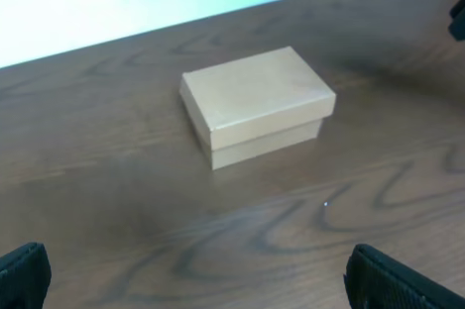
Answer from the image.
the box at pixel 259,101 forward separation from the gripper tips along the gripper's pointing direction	38.2 cm
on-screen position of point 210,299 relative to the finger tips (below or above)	below
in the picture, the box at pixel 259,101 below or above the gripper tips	above
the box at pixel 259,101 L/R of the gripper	right
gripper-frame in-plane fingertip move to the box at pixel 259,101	right by 9.4 cm; down by 7.5 cm
